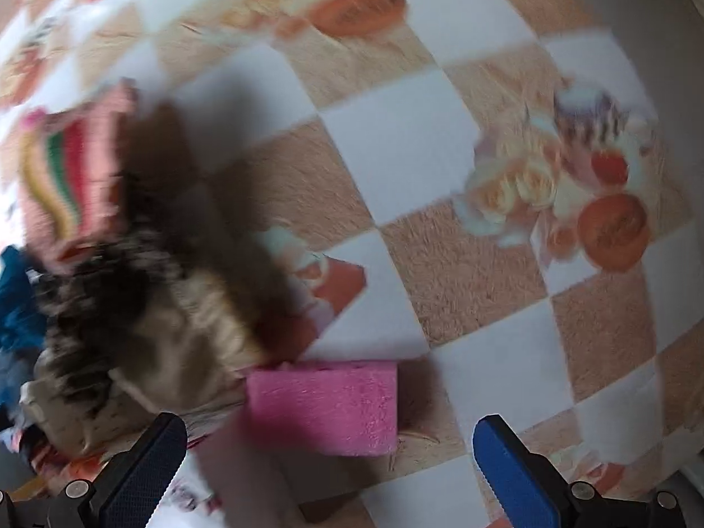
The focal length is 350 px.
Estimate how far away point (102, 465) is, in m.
0.138
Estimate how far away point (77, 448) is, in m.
0.150
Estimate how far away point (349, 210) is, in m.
0.151
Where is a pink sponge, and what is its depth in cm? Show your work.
Pixel: (319, 407)
Opposite edges: (248, 409), (396, 409)
Apparent size = 396 − 248 = 148 px
Physical size ≈ 6.8 cm
Depth = focal length × physical size ÷ apparent size = 350 × 6.8 ÷ 148 = 16.1 cm
